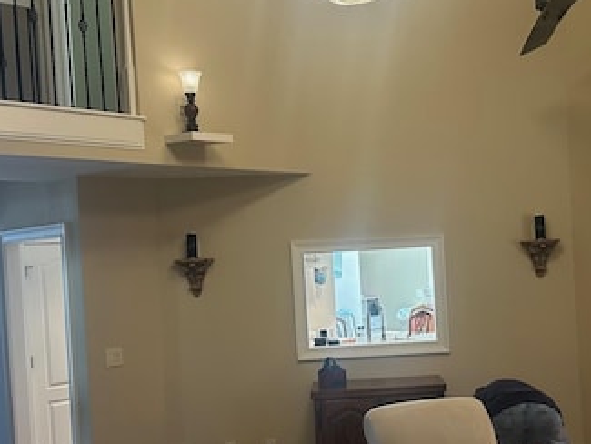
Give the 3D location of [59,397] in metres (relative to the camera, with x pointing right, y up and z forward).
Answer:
(-1.88, -1.41, 6.25)

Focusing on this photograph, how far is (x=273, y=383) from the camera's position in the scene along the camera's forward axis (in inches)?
224

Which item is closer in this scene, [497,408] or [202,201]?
[497,408]

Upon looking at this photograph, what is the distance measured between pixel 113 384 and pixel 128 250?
37.3 inches

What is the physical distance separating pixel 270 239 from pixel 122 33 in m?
1.74

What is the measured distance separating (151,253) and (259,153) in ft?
3.58

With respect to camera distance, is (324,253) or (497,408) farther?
(324,253)

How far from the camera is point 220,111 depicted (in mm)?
5311

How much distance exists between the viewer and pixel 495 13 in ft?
18.1

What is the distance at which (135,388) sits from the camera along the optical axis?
216 inches

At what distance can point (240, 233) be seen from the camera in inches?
227

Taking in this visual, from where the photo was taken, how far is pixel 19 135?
4.34 metres

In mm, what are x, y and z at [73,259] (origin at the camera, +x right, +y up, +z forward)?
(-1500, -264, 5382)

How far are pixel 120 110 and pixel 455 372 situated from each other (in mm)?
2952

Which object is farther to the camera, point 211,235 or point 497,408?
point 211,235

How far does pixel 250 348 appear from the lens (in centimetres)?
570

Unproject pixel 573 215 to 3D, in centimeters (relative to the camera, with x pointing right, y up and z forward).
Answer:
(202, 5, 540)

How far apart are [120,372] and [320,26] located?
2.86 m

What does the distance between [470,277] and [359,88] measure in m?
1.62

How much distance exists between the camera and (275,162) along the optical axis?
5538mm

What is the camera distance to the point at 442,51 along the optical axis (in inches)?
221
